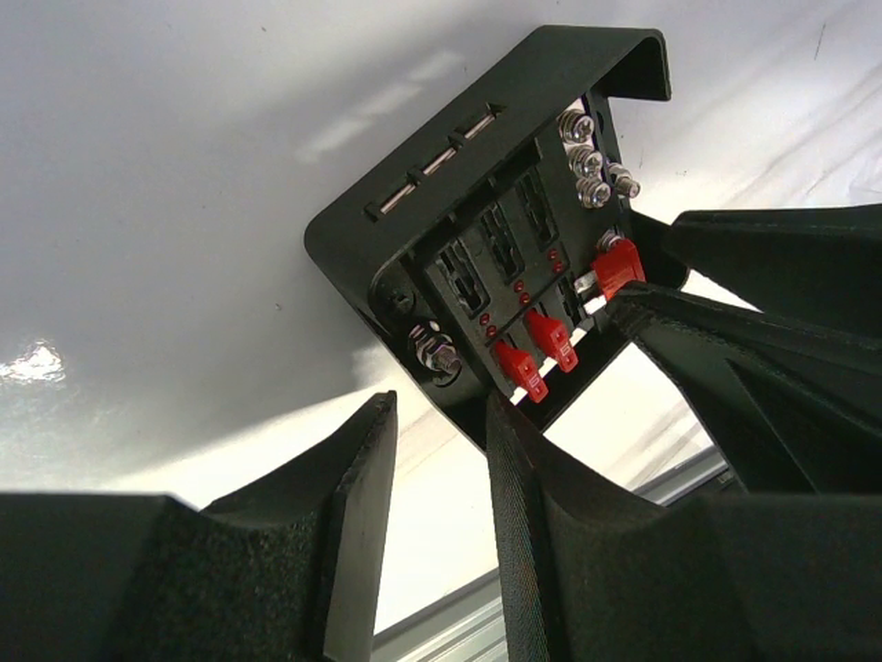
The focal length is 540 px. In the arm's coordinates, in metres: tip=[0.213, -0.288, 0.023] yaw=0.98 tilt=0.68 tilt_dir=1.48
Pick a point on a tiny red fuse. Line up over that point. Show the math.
Tiny red fuse: pixel (616, 268)
Spot straight below the gripper: (386, 368)
Gap right in the image ≈ 0.057 m
Gap up in the image ≈ 0.030 m
Image right, in the arm's axes = (cos(yaw), sin(yaw)) = (cos(0.98), sin(0.98)) = (0.557, 0.830)
Image up, in the arm's axes = (-sin(yaw), cos(yaw)) = (-0.830, 0.557)
Move = gap right * image right + gap up * image up = 0.057 * (0.557, 0.830) + 0.030 * (-0.830, 0.557) = (0.007, 0.064) m
Target = tip + move = (0.213, -0.288) + (0.007, 0.064) = (0.220, -0.224) m
Length of the move = sqrt(0.007^2 + 0.064^2) = 0.064 m
Lined up already (within 0.02 m)? 0.064 >= 0.02, so no
